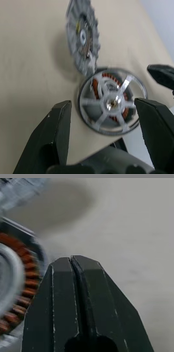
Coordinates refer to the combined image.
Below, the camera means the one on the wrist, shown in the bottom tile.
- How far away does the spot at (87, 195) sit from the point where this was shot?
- about 21.8 cm
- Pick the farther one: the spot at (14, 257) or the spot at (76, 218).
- the spot at (76, 218)
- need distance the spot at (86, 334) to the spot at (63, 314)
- about 0.8 cm
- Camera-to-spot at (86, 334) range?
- about 6.9 cm
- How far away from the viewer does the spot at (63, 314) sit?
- about 6.8 cm
